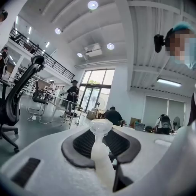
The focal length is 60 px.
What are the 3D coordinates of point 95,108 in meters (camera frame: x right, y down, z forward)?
(-0.179, 0.750, 4.081)

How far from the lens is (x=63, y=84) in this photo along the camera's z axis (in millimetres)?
6032

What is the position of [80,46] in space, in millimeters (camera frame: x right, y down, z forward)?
(-1747, -4993, 4451)

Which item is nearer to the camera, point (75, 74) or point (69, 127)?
point (69, 127)

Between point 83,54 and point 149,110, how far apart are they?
7.02 meters

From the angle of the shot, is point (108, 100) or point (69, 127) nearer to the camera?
point (69, 127)

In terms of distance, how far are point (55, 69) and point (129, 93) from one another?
6.33 metres

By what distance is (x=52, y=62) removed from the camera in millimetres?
3959

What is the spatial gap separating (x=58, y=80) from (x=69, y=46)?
12.444 feet

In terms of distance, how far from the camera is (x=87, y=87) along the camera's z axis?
17.914ft

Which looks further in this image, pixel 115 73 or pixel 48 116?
pixel 115 73

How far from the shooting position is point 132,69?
173.6cm

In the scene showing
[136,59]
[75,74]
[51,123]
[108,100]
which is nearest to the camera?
[51,123]

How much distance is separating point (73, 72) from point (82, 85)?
214.5cm

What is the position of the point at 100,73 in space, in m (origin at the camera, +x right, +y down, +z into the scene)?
(0.261, -2.297, 5.210)

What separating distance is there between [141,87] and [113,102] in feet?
6.54

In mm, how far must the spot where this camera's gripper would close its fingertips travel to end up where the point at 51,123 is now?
1857

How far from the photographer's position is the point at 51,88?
3.36 meters

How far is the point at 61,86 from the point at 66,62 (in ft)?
9.22

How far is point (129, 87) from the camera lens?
3.12 metres

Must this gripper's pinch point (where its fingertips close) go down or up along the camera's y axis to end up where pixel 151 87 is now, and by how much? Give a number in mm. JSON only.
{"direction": "up", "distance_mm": 653}

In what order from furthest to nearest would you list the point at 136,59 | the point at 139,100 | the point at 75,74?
the point at 75,74 → the point at 139,100 → the point at 136,59

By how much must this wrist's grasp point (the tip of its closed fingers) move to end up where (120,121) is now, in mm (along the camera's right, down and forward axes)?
(661, 678, 1505)

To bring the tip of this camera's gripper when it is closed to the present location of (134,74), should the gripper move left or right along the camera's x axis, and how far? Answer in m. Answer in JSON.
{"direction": "right", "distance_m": 1.638}

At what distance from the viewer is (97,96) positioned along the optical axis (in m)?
4.74

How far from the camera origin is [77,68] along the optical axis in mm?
6301

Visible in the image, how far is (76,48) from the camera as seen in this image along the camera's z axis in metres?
4.60
